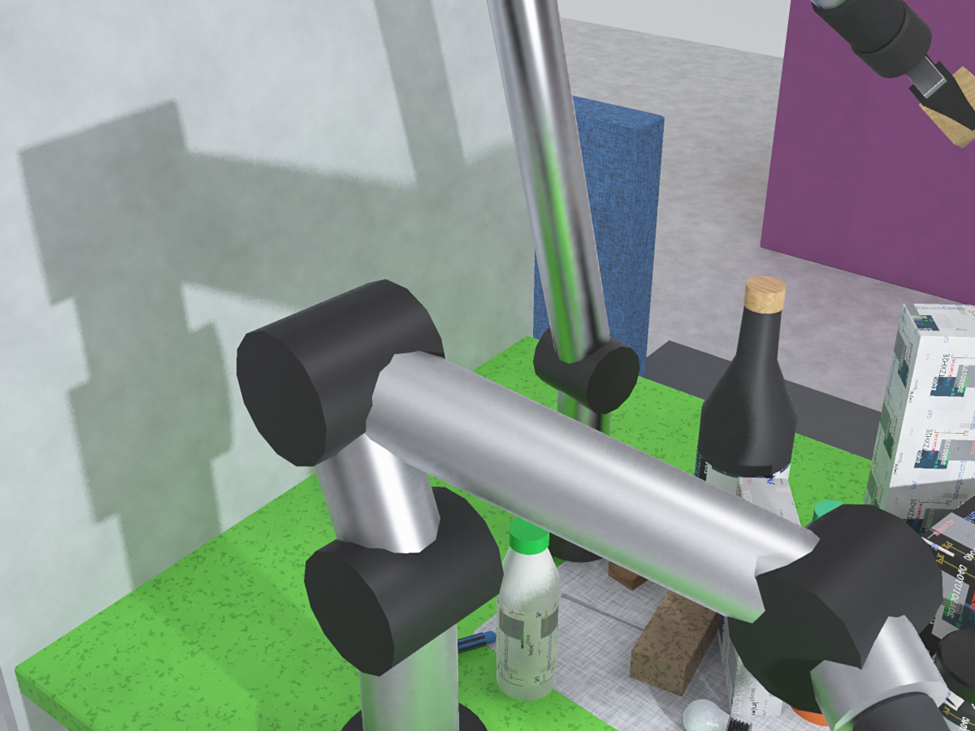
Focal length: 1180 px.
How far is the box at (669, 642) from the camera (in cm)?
92.2
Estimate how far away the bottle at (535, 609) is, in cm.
89.0
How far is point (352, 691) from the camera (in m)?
0.940
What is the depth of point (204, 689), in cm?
94.1
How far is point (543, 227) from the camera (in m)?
0.902
